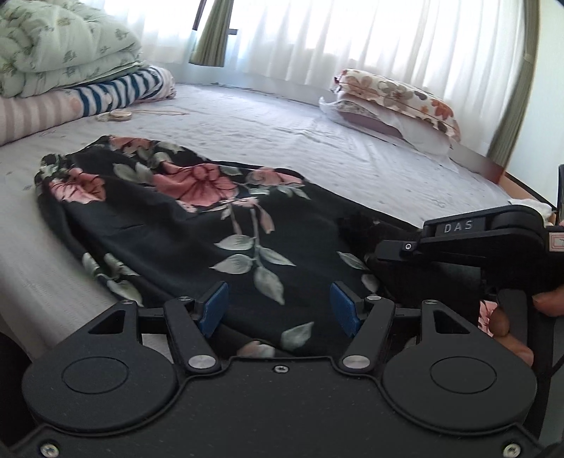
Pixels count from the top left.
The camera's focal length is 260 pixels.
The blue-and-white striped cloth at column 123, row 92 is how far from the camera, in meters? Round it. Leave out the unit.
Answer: 0.61
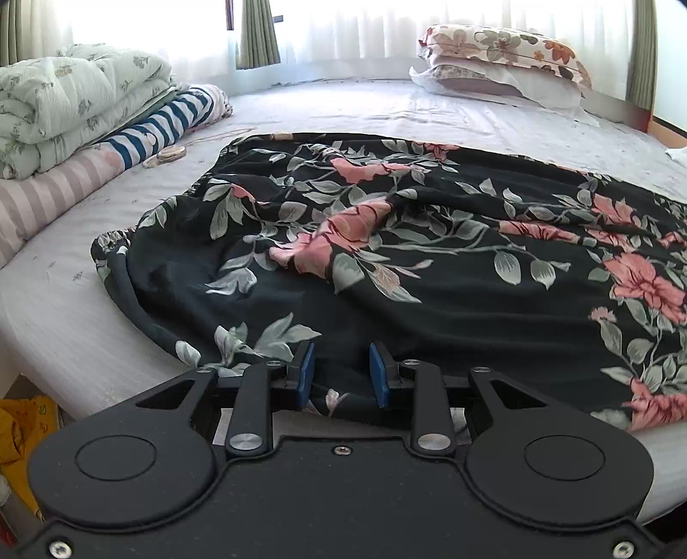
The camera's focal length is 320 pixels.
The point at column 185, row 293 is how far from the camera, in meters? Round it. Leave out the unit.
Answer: 0.20
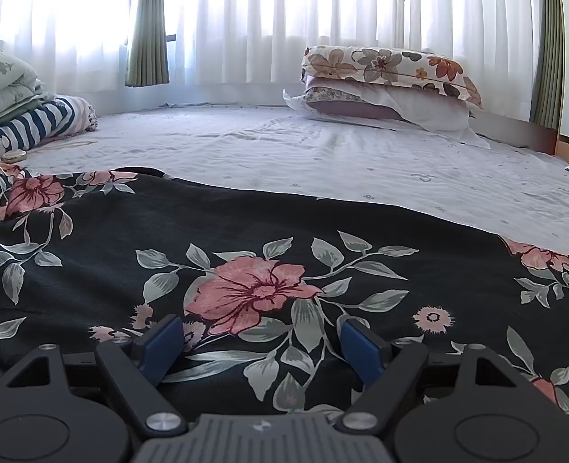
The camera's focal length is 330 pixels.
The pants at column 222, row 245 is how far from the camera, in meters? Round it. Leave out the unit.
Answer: 0.22
